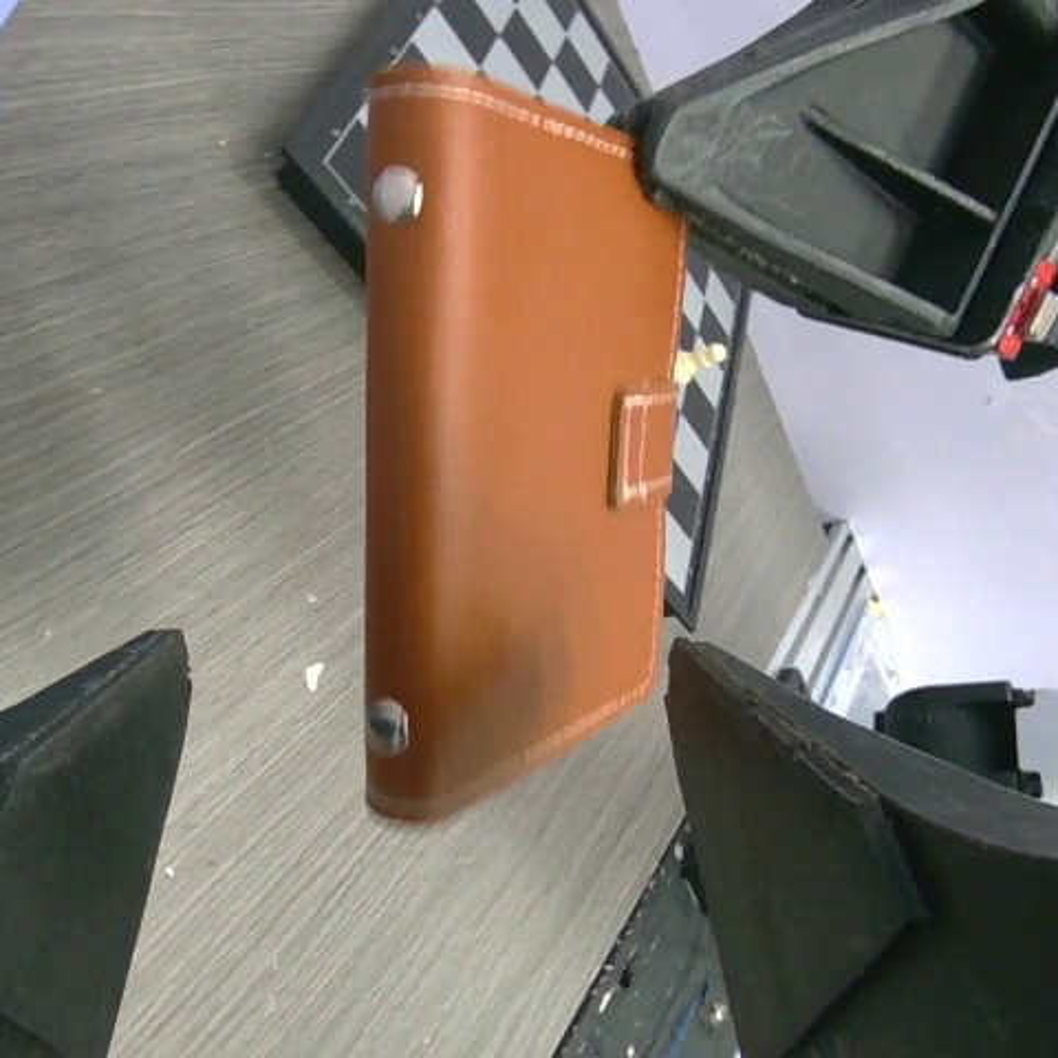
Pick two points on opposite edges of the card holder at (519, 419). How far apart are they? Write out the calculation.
Physical size: about 10.2 cm
Edges: (528, 775), (531, 94)
Size in the image = sqrt((531 - 528)^2 + (775 - 94)^2) = 681 px
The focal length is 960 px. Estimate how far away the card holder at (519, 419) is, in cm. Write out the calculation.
Depth = focal length * physical size / size in the image = 960 * 10.2 / 681 = 14.4 cm
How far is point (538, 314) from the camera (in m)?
0.140
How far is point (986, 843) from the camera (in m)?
0.064
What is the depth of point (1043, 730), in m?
0.449
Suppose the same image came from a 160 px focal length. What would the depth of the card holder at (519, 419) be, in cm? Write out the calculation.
Depth = focal length * physical size / size in the image = 160 * 10.2 / 681 = 2.4 cm
